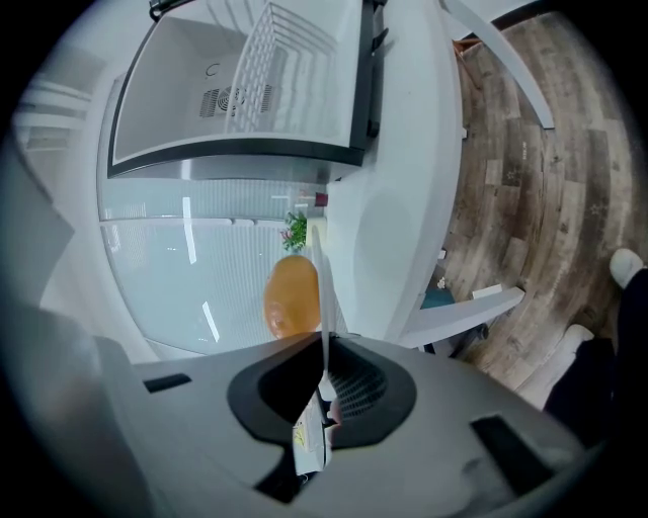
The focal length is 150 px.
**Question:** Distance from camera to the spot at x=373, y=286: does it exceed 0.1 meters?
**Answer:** yep

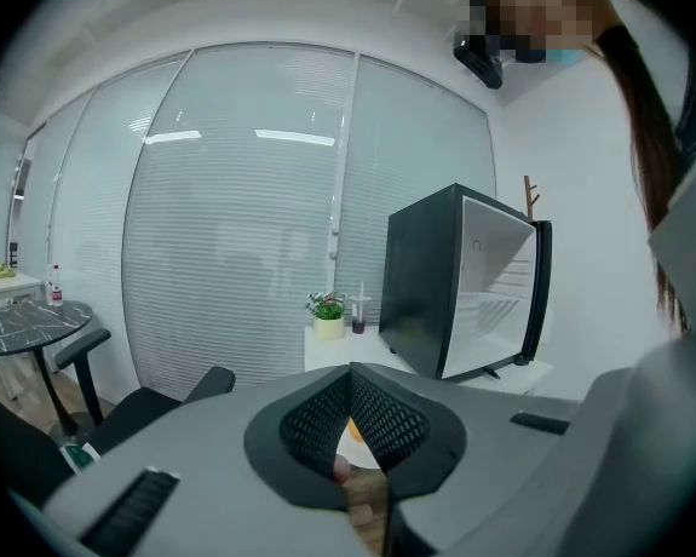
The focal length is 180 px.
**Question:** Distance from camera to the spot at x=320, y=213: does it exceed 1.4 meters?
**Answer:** nope

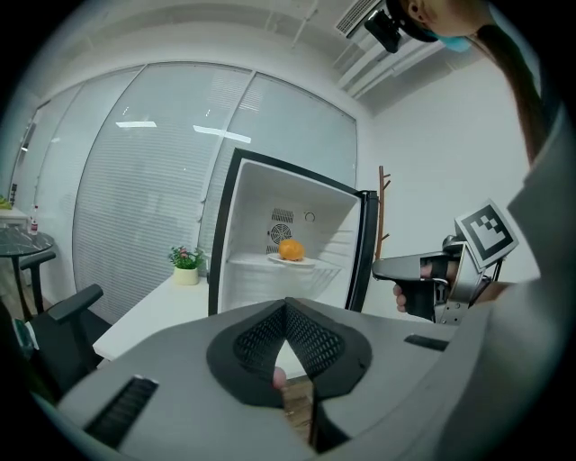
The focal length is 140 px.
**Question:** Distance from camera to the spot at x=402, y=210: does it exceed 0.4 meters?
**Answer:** yep

